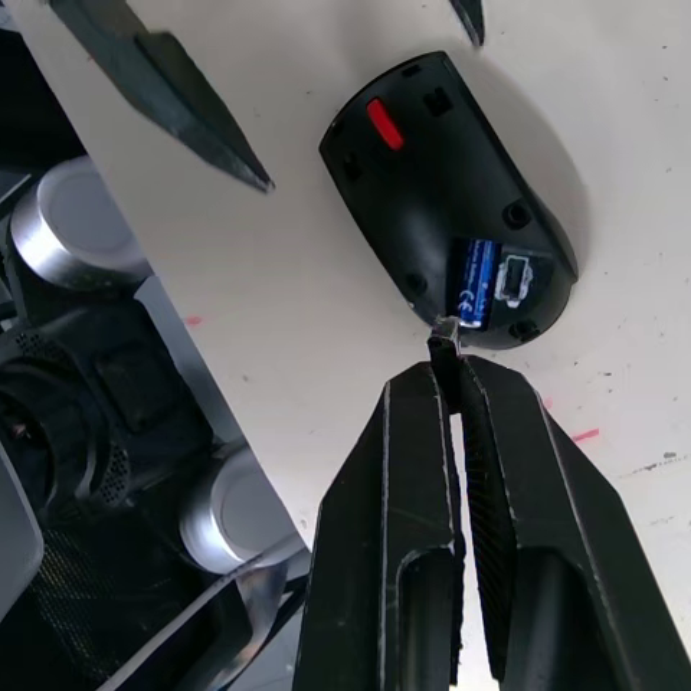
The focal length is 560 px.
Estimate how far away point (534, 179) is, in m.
0.201
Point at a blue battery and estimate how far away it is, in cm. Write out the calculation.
Position in the image: (482, 251)
Opposite edges: (470, 328), (483, 241)
Span in pixels = √((483 - 470)² + (328 - 241)²) = 88 px
Real span ≈ 3.2 cm
Depth = focal length · real span / span in pixels = 560 · 3.2 / 88 = 20.4 cm
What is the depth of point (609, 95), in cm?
18.8
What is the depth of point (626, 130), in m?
0.190
